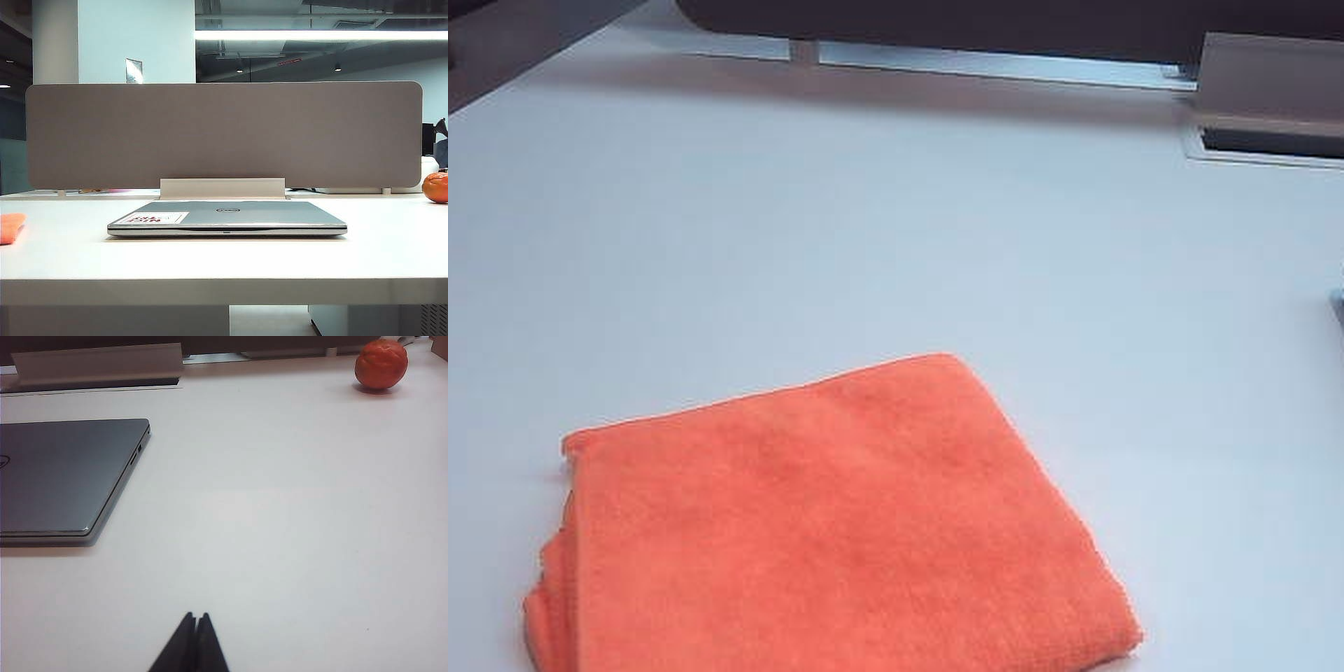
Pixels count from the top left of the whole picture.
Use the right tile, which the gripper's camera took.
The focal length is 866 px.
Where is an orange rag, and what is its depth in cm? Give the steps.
Position in the image: (821, 579)
Endpoints: (530, 653), (1060, 493)
Apparent span = √((1060 − 530)² + (653 − 493)²) = 554 px
Real span ≈ 16.5 cm
Distance = focal length × real span ÷ apparent span = 866 × 16.5 ÷ 554 = 25.8 cm
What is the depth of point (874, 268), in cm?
45.0
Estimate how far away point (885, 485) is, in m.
0.292
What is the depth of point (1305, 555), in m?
0.295
